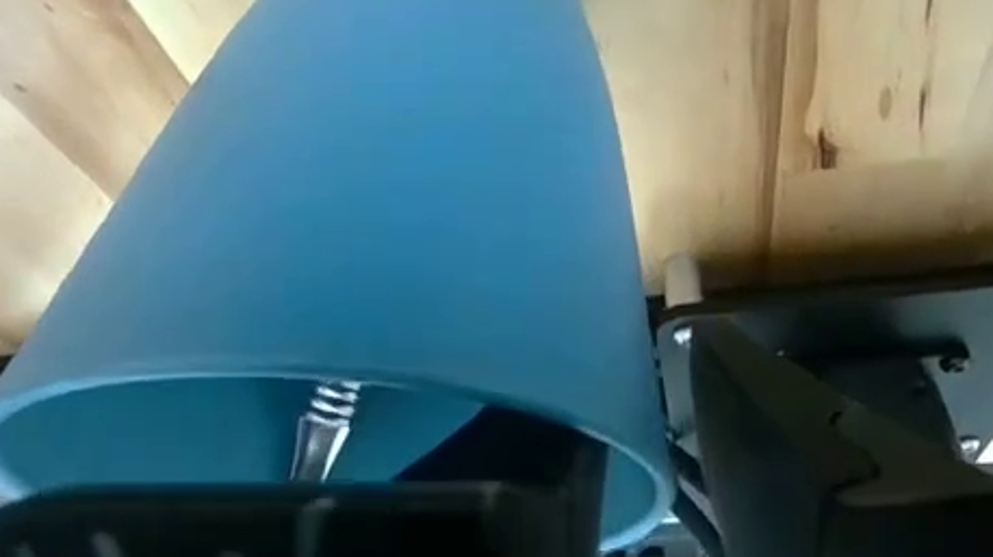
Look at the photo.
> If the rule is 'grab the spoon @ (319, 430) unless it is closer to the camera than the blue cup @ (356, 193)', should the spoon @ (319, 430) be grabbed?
yes
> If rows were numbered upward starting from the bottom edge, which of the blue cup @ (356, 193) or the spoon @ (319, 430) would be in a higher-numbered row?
the blue cup
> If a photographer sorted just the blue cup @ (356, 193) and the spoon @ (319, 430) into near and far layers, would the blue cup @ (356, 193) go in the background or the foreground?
the foreground
